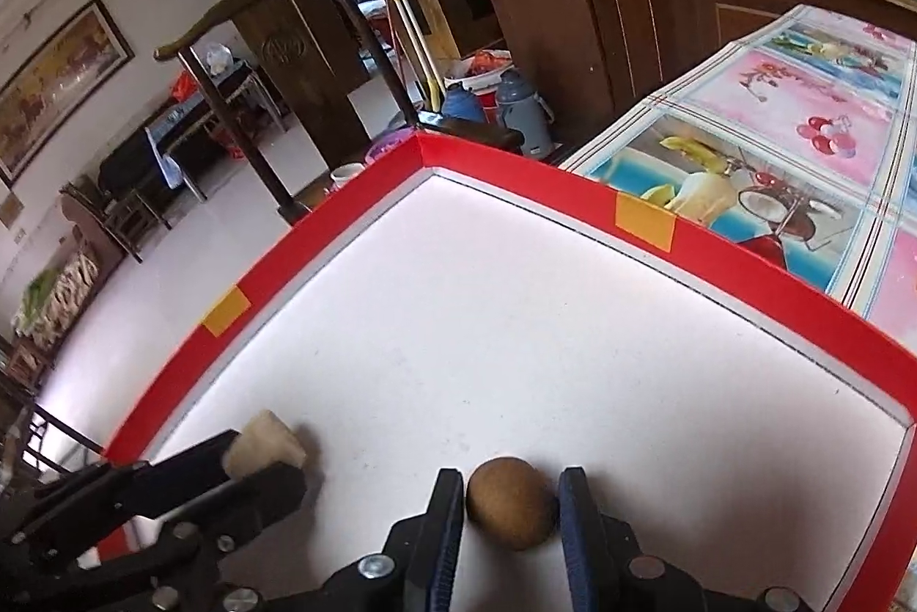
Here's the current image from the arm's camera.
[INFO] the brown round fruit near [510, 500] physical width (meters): 0.026
